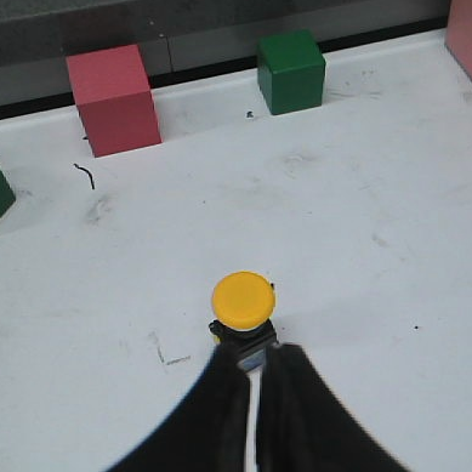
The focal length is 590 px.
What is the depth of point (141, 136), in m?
0.508
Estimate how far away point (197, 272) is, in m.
0.446
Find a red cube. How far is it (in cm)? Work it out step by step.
Position in the image: (111, 86)
Edge pixels: (102, 50), (124, 149)
Size in the image = √((124 - 102)² + (149 - 50)²) = 101 px
True size ≈ 8.2 cm
Depth = focal length · true size / size in the image = 590 · 8.2 / 101 = 47.9 cm
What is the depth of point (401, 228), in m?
0.469
